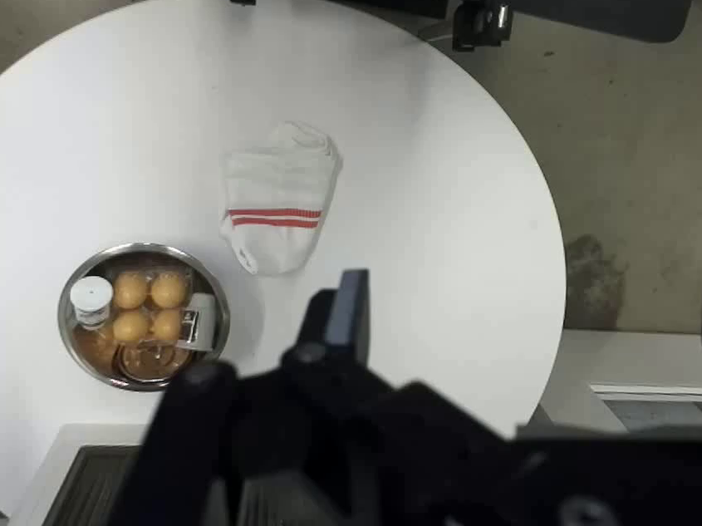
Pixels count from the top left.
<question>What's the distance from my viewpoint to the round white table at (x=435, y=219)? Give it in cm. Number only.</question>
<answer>84.8</answer>
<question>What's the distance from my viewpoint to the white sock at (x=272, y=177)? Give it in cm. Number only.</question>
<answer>77.6</answer>
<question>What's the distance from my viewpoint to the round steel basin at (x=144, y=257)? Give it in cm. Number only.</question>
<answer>77.7</answer>
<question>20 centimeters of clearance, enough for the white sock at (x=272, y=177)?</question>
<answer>yes</answer>
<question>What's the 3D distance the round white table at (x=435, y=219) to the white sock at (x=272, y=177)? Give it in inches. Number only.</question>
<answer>9.0</answer>
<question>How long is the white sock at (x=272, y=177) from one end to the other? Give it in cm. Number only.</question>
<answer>20.3</answer>
